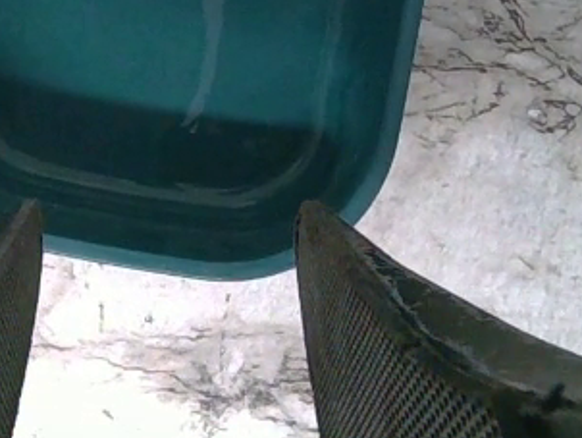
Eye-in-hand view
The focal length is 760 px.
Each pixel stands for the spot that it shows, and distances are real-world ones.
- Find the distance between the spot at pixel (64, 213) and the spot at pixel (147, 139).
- 0.043 m
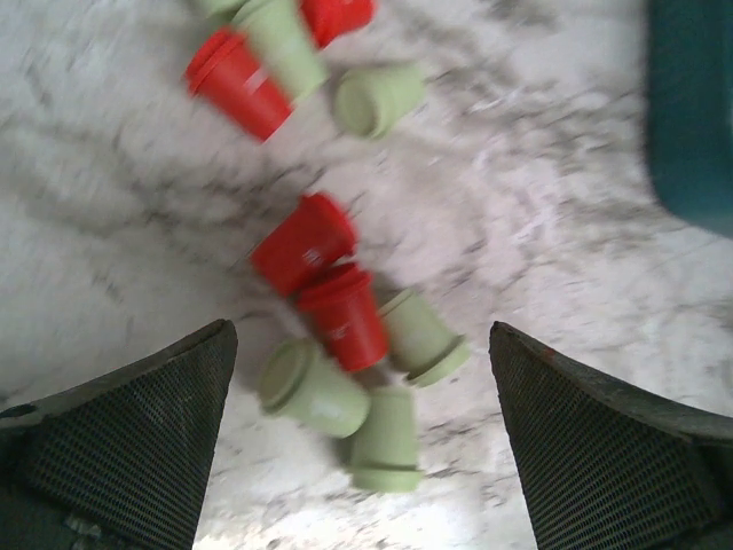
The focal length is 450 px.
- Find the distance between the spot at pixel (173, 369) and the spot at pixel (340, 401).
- 0.096 m
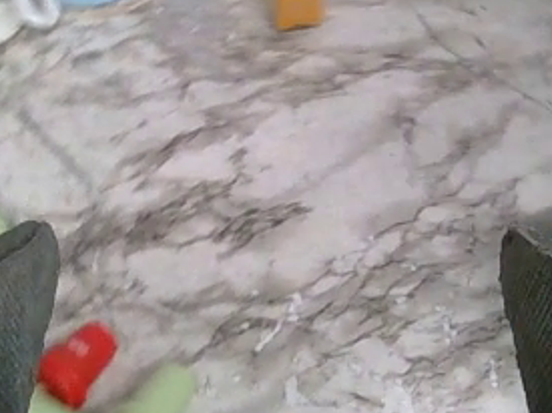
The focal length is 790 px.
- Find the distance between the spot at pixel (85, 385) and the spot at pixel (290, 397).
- 0.110 m
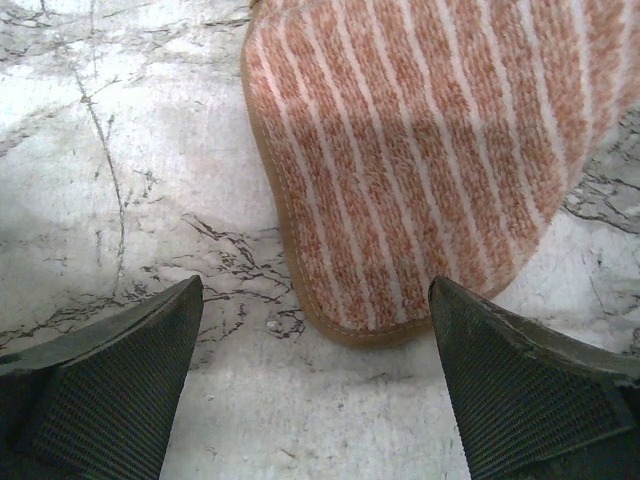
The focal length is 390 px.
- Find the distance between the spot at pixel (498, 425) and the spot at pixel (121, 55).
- 0.234 m
